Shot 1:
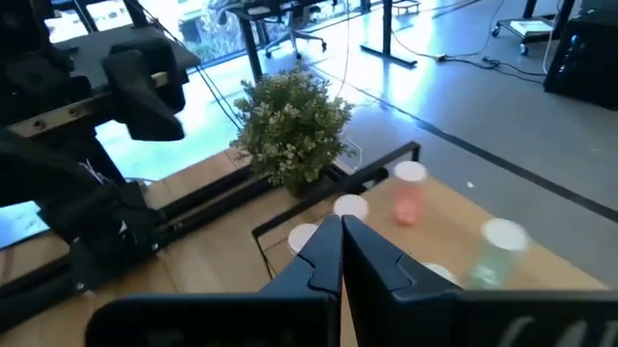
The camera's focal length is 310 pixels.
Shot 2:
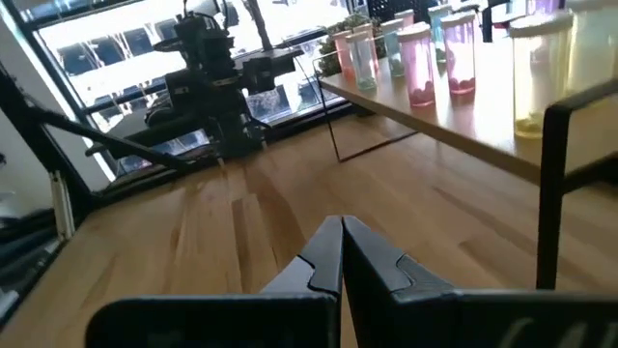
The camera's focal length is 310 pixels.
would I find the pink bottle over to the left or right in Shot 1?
right
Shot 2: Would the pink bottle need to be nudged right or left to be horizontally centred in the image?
left
